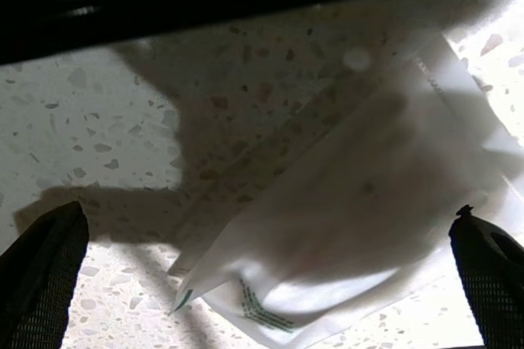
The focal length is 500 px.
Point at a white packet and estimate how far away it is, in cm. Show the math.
Position in the image: (330, 248)
Opposite edges: (252, 337), (498, 121)
Apparent size = sqrt((498 - 252)^2 + (337 - 121)^2) = 327 px
True size ≈ 10.0 cm
Depth = focal length * true size / apparent size = 500 * 10.0 / 327 = 15.3 cm
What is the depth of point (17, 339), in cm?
8.3
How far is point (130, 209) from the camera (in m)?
0.138
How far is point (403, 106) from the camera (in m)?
0.113
